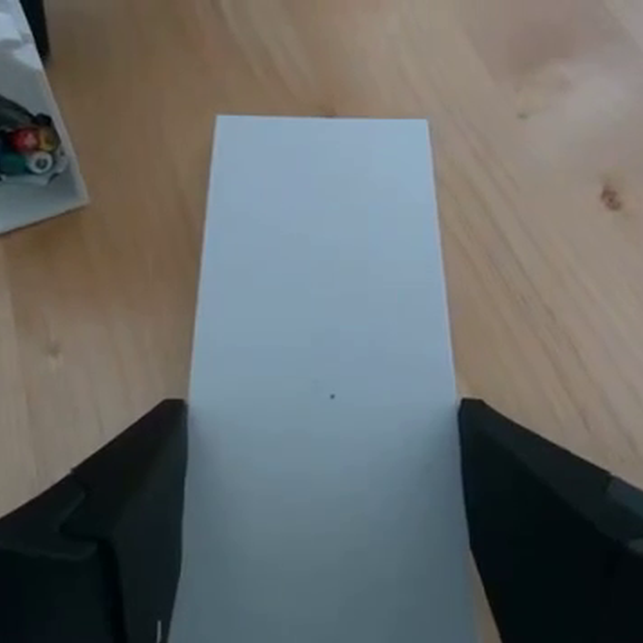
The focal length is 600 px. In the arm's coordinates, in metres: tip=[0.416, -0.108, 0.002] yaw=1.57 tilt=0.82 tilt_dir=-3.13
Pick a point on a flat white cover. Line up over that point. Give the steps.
Flat white cover: at (326, 327)
Spot straight below the gripper: (318, 433)
Offset right in the image ≈ 0.002 m
Offset up in the image ≈ 0.021 m
Image right, in the arm's axes = (cos(yaw), sin(yaw)) = (cos(1.57), sin(1.57)) = (0.001, 1.000)
Image up, in the arm's axes = (-sin(yaw), cos(yaw)) = (-1.000, 0.001)
Move = offset right × image right + offset up × image up = 0.002 × (0.001, 1.000) + 0.021 × (-1.000, 0.001) = (-0.021, 0.002) m
Target = tip + move = (0.416, -0.108) + (-0.021, 0.002) = (0.395, -0.106) m
Distance to move = √((-0.021)² + 0.002²) = 0.021 m
Lined up before moving (within 0.02 m)? 0.021 ≥ 0.02, so no
